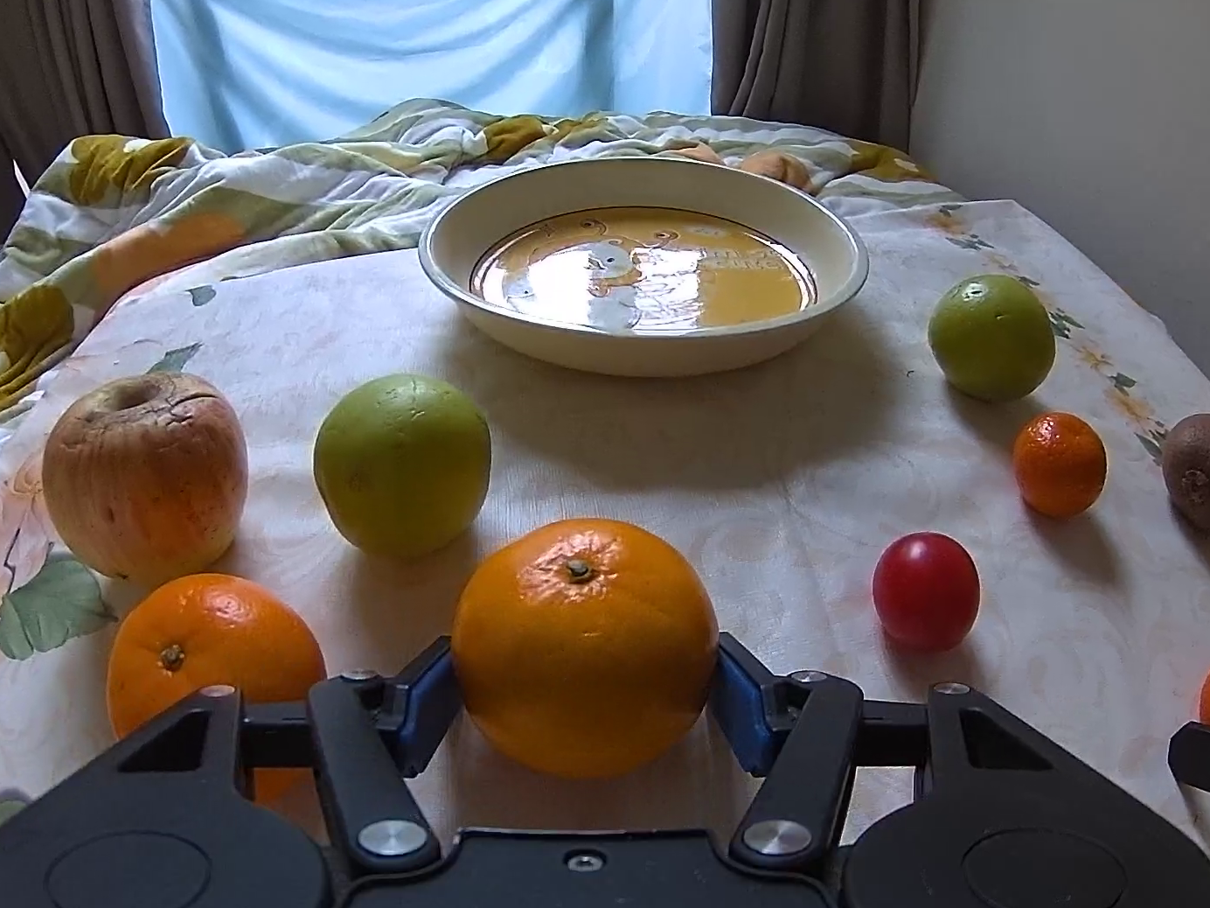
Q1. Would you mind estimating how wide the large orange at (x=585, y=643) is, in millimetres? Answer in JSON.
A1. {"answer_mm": 51}

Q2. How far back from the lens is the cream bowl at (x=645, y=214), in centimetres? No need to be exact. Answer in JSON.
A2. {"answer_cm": 33}

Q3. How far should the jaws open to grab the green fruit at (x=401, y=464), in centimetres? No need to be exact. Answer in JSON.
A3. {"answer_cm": 5}

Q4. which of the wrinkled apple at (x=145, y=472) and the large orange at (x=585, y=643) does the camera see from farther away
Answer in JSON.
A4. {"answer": "wrinkled apple"}

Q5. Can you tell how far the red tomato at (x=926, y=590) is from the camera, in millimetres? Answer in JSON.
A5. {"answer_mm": 148}

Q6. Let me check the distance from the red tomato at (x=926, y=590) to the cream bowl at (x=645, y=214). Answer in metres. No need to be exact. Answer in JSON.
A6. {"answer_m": 0.26}

